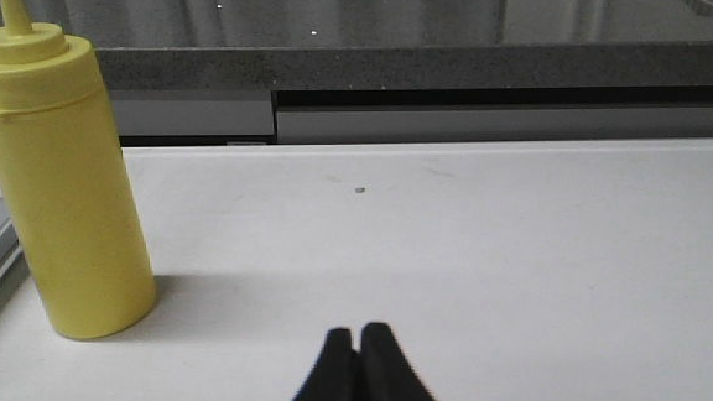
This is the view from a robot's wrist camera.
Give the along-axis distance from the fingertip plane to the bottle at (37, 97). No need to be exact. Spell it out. Eighteen centimetres
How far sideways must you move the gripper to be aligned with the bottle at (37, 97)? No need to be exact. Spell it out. Fifteen centimetres left
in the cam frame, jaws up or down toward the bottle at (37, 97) Up
